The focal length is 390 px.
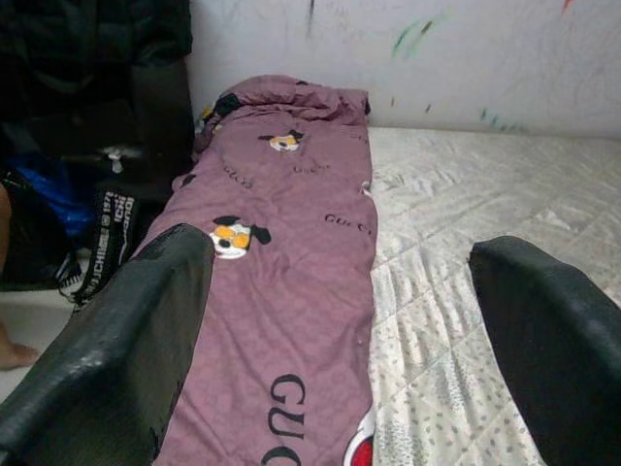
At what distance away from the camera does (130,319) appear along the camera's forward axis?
0.06 metres

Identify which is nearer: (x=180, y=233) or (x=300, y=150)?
(x=180, y=233)

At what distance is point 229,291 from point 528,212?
0.69m

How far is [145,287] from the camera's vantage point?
0.07 metres

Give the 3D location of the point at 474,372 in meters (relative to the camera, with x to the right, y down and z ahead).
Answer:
(0.224, 0.196, 0.538)

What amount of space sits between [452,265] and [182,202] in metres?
0.56

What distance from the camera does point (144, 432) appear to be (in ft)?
0.21

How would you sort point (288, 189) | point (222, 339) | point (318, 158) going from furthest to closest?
1. point (318, 158)
2. point (288, 189)
3. point (222, 339)

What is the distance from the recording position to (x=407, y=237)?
2.621 feet

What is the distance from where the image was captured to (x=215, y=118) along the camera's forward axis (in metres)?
1.27

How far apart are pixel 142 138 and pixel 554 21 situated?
4.028ft

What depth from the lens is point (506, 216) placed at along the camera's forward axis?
87.7 cm

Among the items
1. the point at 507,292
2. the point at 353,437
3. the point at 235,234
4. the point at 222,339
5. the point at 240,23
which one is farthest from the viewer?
the point at 240,23

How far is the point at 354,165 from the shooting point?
1.01m

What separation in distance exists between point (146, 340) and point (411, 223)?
2.675 ft

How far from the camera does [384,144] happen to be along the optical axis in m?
1.21

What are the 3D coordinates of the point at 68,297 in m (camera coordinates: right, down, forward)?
(-0.723, 0.206, 1.180)

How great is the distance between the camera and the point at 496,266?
9.1 centimetres

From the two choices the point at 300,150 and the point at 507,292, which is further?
the point at 300,150

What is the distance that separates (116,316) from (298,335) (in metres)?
0.50

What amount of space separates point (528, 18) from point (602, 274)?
84.1 cm

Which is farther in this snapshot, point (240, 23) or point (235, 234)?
point (240, 23)

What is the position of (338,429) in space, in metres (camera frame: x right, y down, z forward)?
(0.030, 0.220, 0.432)
